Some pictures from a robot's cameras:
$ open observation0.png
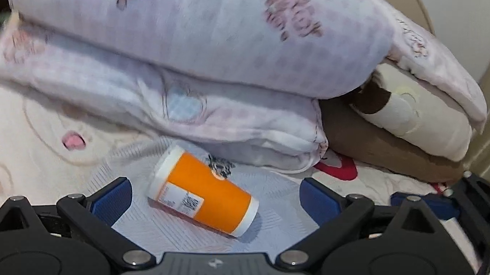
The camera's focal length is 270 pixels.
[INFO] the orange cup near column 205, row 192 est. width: 6.7cm
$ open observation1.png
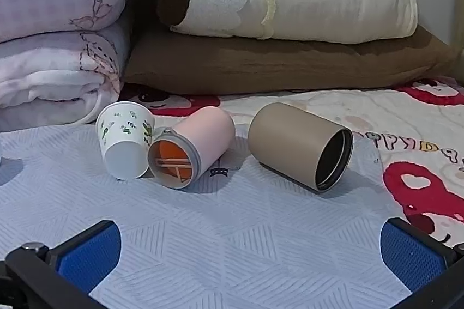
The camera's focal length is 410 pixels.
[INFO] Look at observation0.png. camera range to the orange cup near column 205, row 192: 31.1cm
